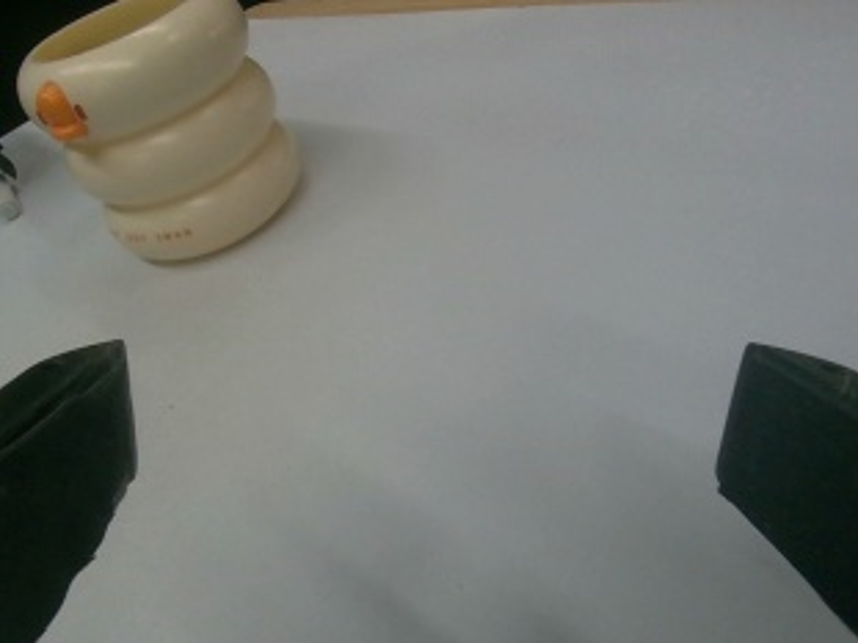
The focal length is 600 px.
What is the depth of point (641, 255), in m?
0.206
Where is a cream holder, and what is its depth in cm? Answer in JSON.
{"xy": [147, 89], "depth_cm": 22.9}
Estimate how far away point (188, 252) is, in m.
0.278
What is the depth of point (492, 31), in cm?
38.3
